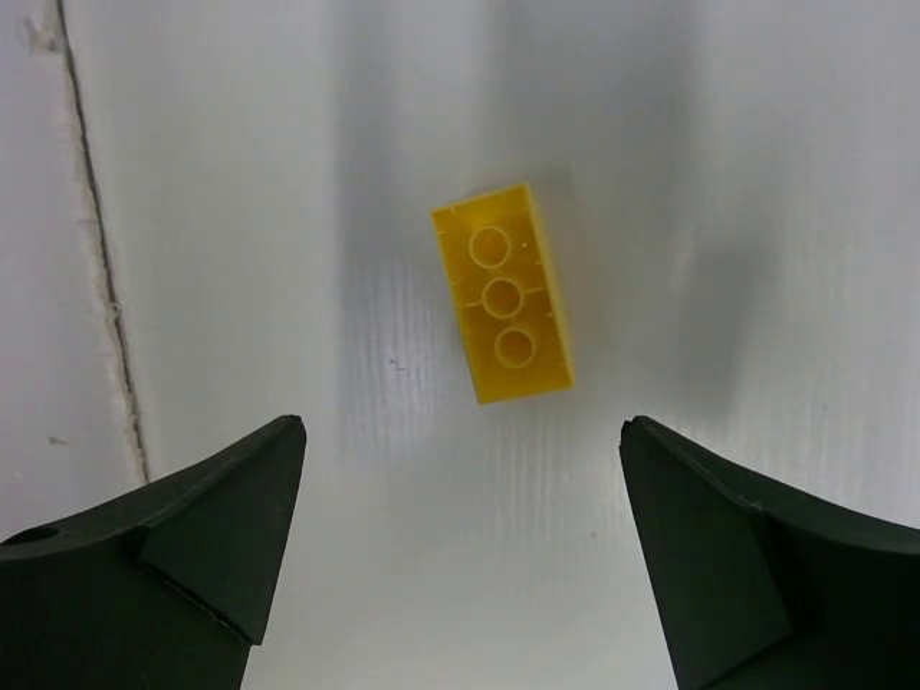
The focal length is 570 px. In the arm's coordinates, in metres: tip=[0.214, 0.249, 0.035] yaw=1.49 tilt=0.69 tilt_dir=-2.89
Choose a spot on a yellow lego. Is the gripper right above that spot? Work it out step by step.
Yellow lego: pixel (490, 236)
Going straight down, the gripper lands at: (487, 399)
Error right in the picture ≈ 0.000 m
Error up in the picture ≈ 0.051 m
Picture right, in the arm's axes = (cos(yaw), sin(yaw)) = (cos(1.49), sin(1.49)) = (0.081, 0.997)
Picture up, in the arm's axes = (-sin(yaw), cos(yaw)) = (-0.997, 0.081)
Move = error right · picture right + error up · picture up = 0.000 · (0.081, 0.997) + 0.051 · (-0.997, 0.081) = (-0.051, 0.004) m
Goal = tip + move = (0.214, 0.249) + (-0.051, 0.004) = (0.163, 0.253) m
Distance to move = √((-0.051)² + 0.004²) = 0.051 m
Lined up (within 0.02 m)? 0.051 ≥ 0.02, so no
